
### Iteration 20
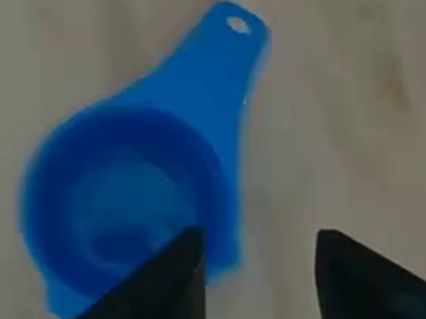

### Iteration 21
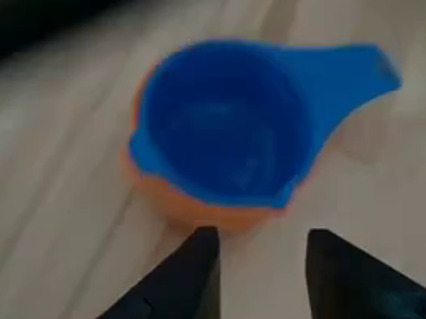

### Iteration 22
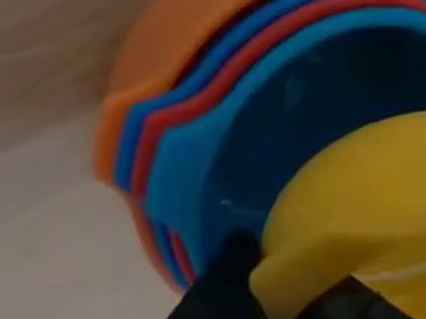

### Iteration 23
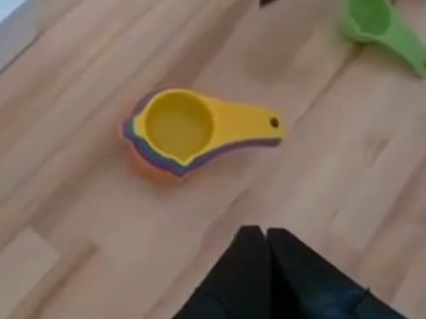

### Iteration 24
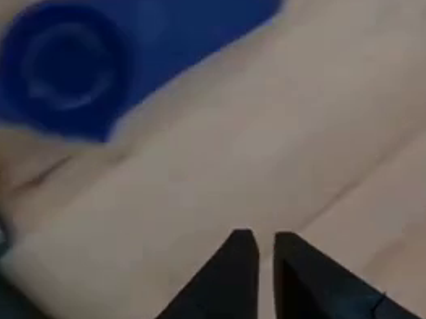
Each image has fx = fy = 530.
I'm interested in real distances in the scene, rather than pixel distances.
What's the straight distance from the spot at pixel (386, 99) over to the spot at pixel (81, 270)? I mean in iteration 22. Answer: 10.4cm
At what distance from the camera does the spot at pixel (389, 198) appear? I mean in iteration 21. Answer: About 29.2cm from the camera.
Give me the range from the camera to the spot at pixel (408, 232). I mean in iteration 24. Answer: 30.4cm or so.
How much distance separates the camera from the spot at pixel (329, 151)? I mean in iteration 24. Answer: Roughly 27.2cm.
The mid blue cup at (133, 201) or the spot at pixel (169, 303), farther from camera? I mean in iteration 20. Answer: The mid blue cup at (133, 201) is deeper.
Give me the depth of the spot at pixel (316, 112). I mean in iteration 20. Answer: Depth: 26.6cm.
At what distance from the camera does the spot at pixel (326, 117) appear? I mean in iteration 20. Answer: Estimated at 26.7cm.
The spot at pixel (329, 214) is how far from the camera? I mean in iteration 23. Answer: 53.5cm, roughly.
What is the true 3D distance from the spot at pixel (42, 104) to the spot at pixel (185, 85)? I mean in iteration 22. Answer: That's roughly 4.5cm.
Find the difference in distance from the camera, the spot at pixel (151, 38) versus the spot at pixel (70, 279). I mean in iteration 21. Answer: The spot at pixel (151, 38) is farther by 5.8cm.
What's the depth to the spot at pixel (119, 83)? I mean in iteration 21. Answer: The camera is 29.2cm from the spot at pixel (119, 83).
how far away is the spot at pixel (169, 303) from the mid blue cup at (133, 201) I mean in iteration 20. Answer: Around 16.3cm, point to point.
